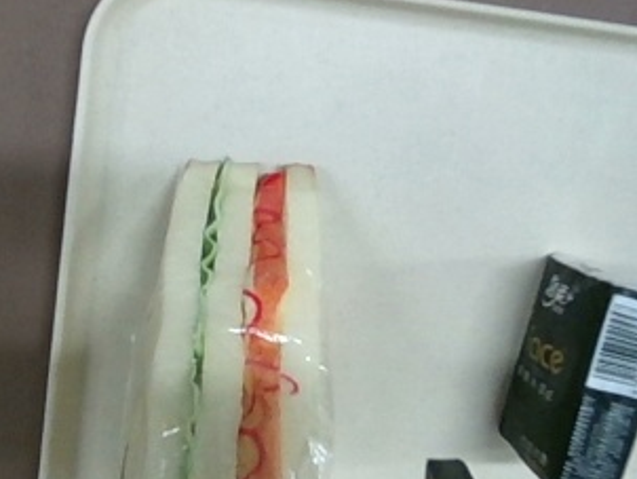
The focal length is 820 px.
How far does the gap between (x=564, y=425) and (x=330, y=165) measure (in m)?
0.120

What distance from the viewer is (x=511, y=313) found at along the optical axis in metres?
0.322

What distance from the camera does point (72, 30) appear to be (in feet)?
0.928

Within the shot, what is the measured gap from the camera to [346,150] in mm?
302

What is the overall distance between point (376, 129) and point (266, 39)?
0.052 metres

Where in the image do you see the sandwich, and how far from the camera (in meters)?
(230, 378), 0.243 meters

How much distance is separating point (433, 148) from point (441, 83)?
0.025 m

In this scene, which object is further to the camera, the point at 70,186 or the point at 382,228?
the point at 382,228

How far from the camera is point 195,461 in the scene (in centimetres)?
22.6

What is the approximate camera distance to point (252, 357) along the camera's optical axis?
249mm

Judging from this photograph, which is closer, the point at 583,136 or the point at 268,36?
the point at 268,36

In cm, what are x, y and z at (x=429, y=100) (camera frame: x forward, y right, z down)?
(30.3, 4.1, -5.2)

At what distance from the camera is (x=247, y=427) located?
23.5cm

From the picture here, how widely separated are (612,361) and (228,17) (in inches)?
6.92

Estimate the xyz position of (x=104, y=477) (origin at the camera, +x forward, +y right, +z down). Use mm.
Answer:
(308, -79, 87)

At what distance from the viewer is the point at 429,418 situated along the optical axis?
32.3 cm

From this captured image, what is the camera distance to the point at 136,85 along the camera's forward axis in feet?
0.940
